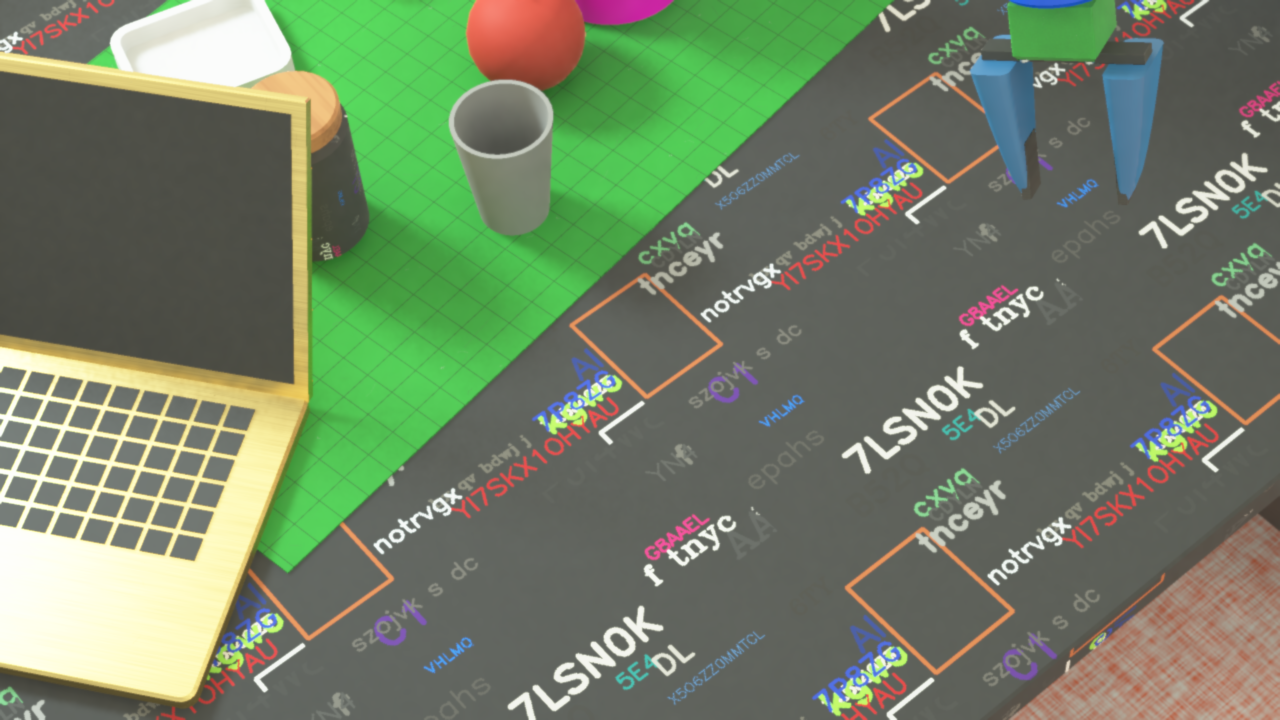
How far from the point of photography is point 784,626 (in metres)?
1.41

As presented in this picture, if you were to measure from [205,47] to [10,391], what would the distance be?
310mm

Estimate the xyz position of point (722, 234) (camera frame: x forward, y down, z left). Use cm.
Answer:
(157.9, -8.1, -5.3)

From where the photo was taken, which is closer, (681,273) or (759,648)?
(759,648)

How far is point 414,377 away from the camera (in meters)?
1.52

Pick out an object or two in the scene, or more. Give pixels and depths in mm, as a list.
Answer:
- cup [501,131]: 1576 mm

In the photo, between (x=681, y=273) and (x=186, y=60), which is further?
(x=186, y=60)

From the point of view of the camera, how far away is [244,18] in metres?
1.71

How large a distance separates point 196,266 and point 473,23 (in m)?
0.27

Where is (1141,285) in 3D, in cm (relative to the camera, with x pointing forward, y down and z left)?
(153.6, -4.7, -31.6)

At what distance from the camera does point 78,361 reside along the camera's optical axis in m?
1.53

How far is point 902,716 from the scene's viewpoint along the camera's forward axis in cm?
136.8

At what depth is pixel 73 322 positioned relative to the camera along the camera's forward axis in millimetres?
1518

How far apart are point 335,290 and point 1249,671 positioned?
911 millimetres

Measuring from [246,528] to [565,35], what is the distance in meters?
0.40

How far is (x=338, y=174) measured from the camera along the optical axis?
1.52m

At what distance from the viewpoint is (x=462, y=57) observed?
1682mm

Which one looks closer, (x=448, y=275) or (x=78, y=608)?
(x=78, y=608)
